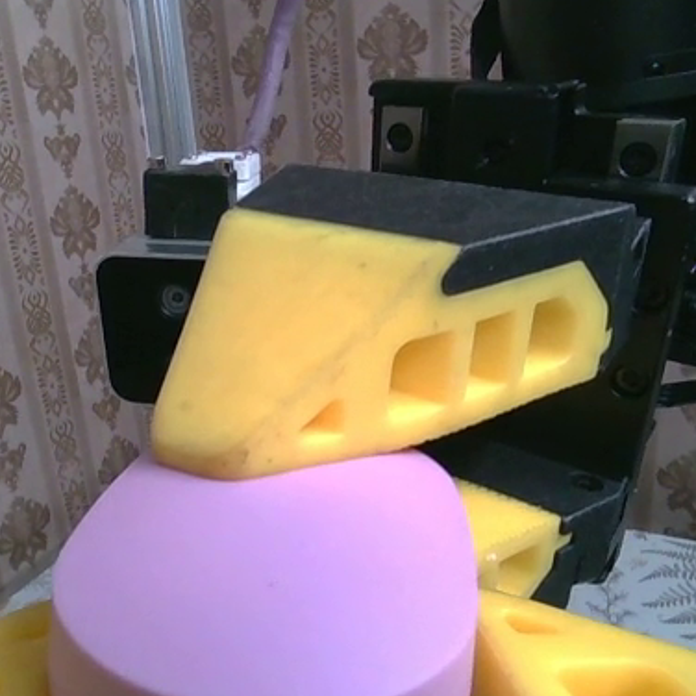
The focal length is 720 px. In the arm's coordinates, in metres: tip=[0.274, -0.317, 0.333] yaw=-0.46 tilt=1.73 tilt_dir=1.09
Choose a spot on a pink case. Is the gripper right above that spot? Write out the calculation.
Pink case: at (260, 617)
Where the gripper would land: (279, 622)
Error right in the image ≈ 0.000 m
Error up in the image ≈ -0.028 m
Image right, in the arm's axes = (cos(yaw), sin(yaw)) = (cos(-0.46), sin(-0.46)) = (0.896, -0.444)
Image up, in the arm's axes = (-sin(yaw), cos(yaw)) = (0.444, 0.896)
Move = error right * image right + error up * image up = 0.000 * (0.896, -0.444) + (-0.028) * (0.444, 0.896) = (-0.012, -0.025) m
Target = tip + move = (0.274, -0.317) + (-0.012, -0.025) = (0.262, -0.342) m
Length of the move = sqrt((-0.012)^2 + (-0.025)^2) = 0.028 m
Lined up (within 0.02 m)? 0.028 >= 0.02, so no
